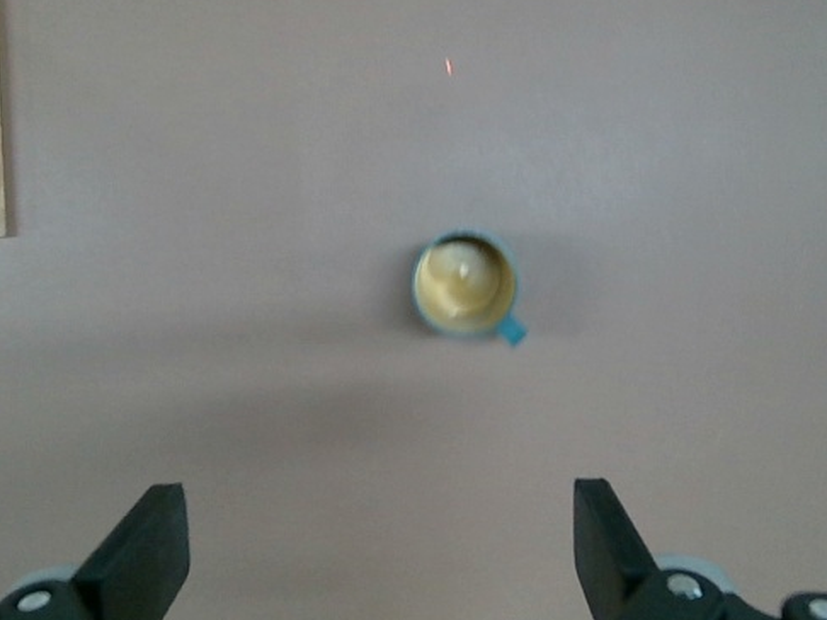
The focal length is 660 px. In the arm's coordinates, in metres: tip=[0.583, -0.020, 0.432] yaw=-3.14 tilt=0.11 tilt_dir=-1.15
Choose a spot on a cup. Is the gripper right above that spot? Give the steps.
Cup: pixel (463, 275)
Spot straight below the gripper: (430, 314)
Error right in the picture ≈ 0.030 m
Error up in the picture ≈ 0.034 m
Picture right, in the arm's axes = (cos(yaw), sin(yaw)) = (cos(-3.14), sin(-3.14)) = (-1.000, -0.002)
Picture up, in the arm's axes = (-sin(yaw), cos(yaw)) = (0.002, -1.000)
Move = error right · picture right + error up · picture up = 0.030 · (-1.000, -0.002) + 0.034 · (0.002, -1.000) = (-0.030, -0.034) m
New position = tip + move = (0.583, -0.020) + (-0.030, -0.034) = (0.553, -0.054) m
Distance to move = √((-0.030)² + (-0.034)²) = 0.045 m
Lined up (within 0.02 m)? 0.045 ≥ 0.02, so no
